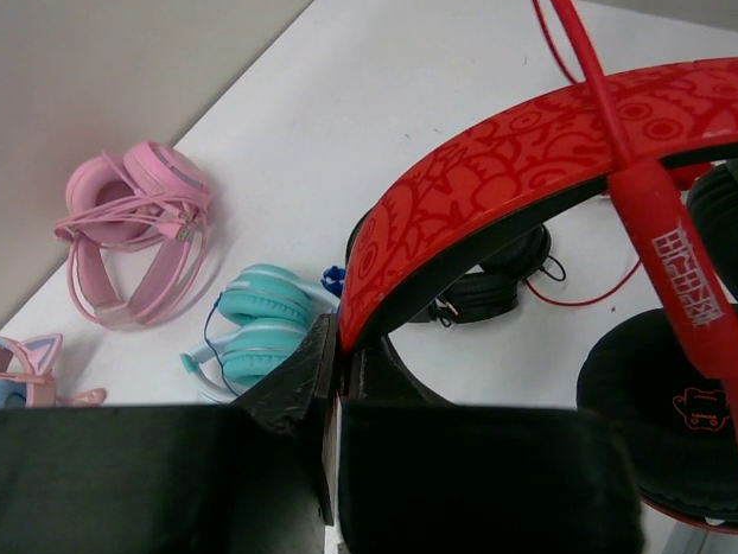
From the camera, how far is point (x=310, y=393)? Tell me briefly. Maybe 8.7 centimetres.
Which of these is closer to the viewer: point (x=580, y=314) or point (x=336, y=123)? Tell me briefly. Going with point (x=580, y=314).
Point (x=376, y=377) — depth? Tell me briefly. 9.5 centimetres.
